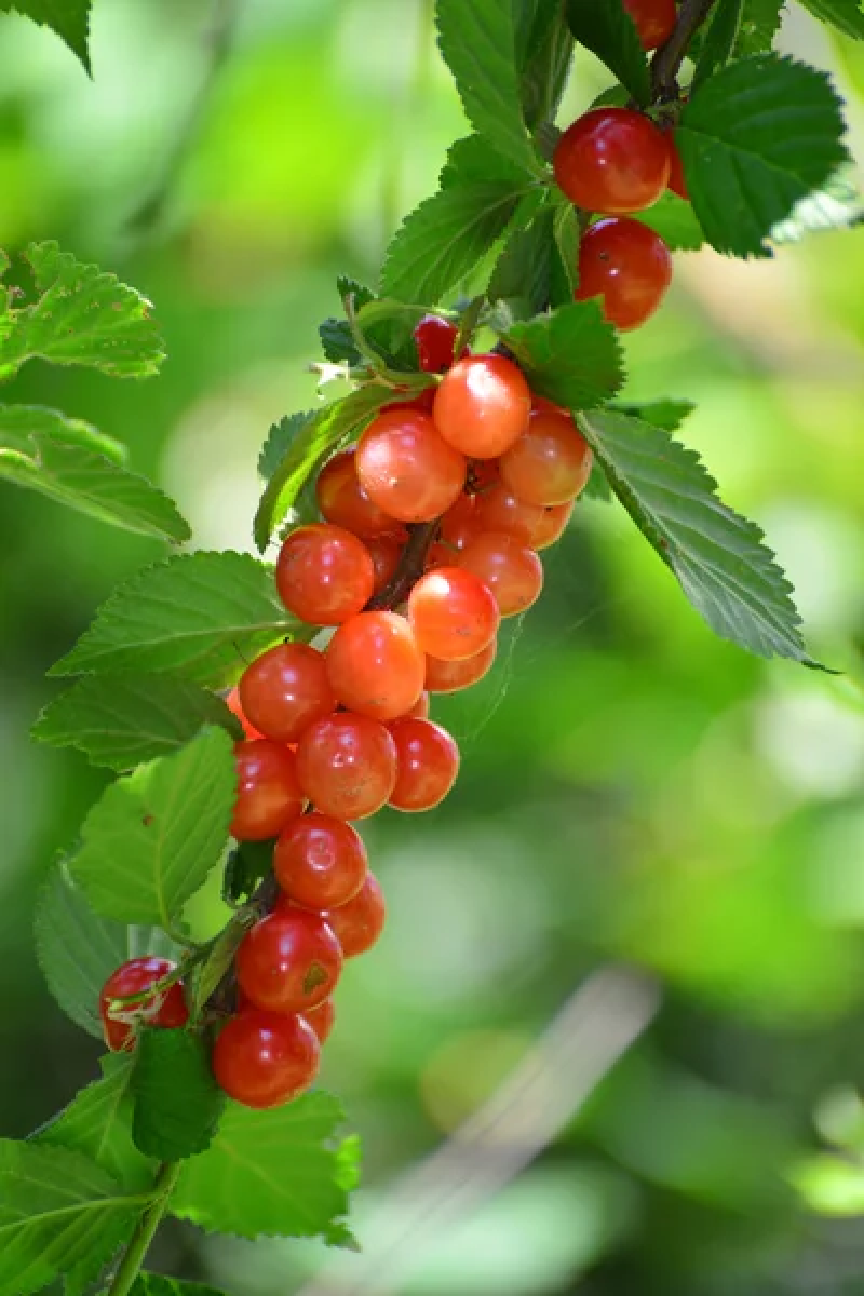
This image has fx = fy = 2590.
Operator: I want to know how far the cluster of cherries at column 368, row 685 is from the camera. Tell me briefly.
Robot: The camera is 27 centimetres from the cluster of cherries at column 368, row 685.
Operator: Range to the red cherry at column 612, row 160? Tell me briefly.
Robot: It's roughly 26 centimetres from the lens.
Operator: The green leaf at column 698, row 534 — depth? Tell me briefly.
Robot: Depth: 27 centimetres.
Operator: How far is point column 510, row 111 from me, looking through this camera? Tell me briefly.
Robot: It's about 26 centimetres away.
